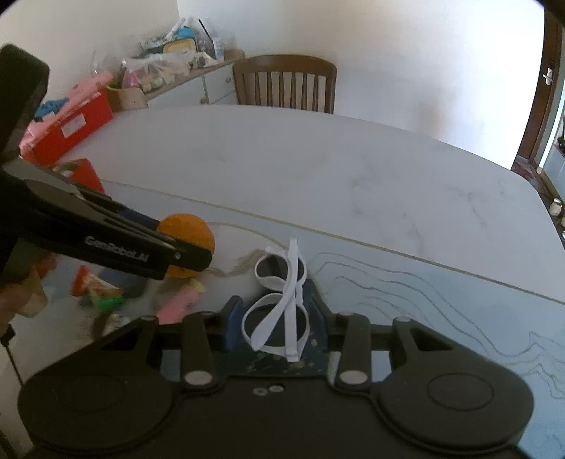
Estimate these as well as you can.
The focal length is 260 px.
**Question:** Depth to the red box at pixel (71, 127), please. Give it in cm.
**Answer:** 50.5 centimetres

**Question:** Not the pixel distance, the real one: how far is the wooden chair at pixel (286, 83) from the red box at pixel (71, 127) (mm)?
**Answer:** 855 millimetres

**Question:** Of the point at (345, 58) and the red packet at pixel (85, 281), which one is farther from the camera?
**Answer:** the point at (345, 58)

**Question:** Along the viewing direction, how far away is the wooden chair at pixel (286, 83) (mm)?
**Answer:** 984 millimetres

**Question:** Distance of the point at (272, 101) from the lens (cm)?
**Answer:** 106.7 centimetres

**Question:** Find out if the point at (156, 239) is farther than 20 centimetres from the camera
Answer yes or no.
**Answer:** no

